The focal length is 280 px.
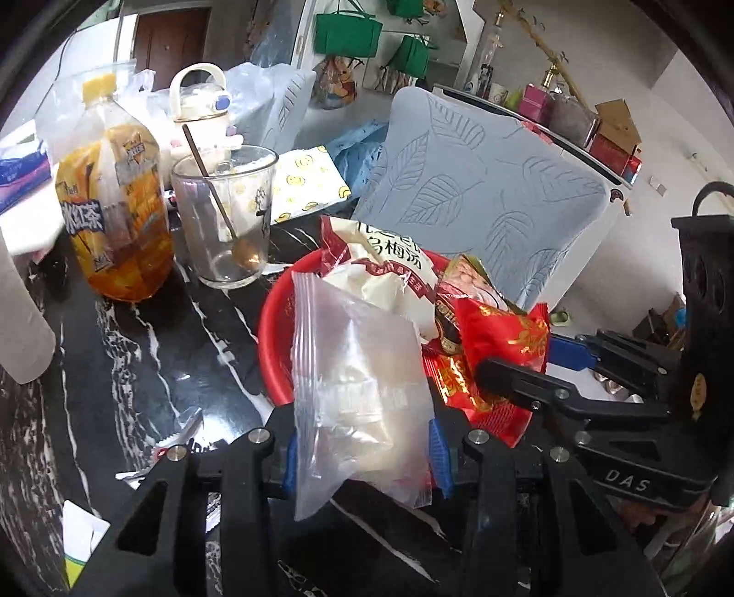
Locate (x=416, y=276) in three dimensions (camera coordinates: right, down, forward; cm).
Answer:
(2.8, -1.9, 15.6)

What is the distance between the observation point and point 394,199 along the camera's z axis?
0.515 meters

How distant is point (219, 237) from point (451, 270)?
169 millimetres

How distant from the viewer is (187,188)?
150mm

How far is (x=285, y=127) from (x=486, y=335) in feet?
1.570

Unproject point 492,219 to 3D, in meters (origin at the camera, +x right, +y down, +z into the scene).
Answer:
(0.220, -0.159, 0.437)

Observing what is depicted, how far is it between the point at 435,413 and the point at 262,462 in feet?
0.203

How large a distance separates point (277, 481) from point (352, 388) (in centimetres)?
4.1

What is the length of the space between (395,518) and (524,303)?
0.427 metres

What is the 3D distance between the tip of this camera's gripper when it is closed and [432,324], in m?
0.052

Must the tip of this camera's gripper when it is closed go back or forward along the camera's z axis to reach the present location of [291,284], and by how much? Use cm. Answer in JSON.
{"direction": "forward", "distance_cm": 3.8}

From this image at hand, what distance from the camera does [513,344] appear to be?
0.126m

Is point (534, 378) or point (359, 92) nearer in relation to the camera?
point (534, 378)

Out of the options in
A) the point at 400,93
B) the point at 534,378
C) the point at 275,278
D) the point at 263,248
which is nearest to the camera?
the point at 534,378

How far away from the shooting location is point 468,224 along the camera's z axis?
459 mm

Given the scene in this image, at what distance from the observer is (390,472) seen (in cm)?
9.1

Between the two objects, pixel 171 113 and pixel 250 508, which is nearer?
pixel 250 508

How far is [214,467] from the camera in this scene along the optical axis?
0.216 ft

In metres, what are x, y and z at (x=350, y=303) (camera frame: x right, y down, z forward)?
(-0.006, -0.003, 0.107)

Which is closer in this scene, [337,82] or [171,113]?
[171,113]

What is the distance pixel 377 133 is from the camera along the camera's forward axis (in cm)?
143.7

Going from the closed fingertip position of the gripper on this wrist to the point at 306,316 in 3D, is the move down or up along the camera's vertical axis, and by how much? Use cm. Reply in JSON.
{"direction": "up", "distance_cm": 3.3}

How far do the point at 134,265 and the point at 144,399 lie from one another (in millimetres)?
104

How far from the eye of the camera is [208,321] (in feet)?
0.667

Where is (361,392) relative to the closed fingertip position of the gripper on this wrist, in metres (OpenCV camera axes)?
(-0.001, -0.007, -0.036)

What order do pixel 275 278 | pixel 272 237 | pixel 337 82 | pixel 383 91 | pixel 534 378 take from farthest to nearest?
pixel 383 91 > pixel 337 82 > pixel 272 237 > pixel 275 278 > pixel 534 378

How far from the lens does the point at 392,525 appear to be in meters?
0.133
